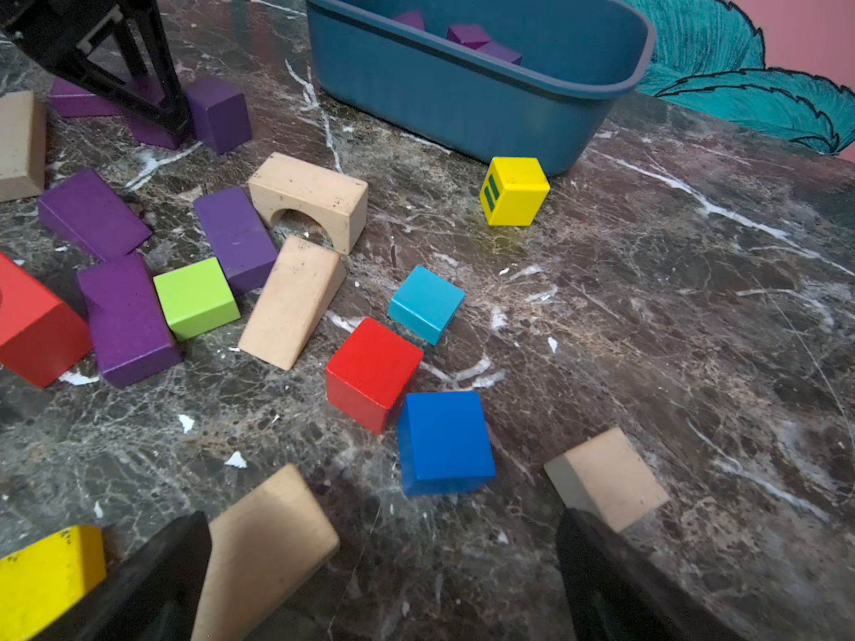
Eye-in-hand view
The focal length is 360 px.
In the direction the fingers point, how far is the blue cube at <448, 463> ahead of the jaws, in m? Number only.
0.031
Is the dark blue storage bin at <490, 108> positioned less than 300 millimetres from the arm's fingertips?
yep
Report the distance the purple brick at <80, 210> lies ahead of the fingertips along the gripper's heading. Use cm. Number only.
12.9
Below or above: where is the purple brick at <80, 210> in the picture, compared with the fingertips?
above
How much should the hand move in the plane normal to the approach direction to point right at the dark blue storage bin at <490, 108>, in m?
right 0.070, up 0.103
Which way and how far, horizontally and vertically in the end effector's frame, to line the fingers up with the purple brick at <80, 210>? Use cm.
left 15.6, up 5.6
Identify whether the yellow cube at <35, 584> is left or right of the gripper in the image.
left
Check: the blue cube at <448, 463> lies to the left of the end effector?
nope
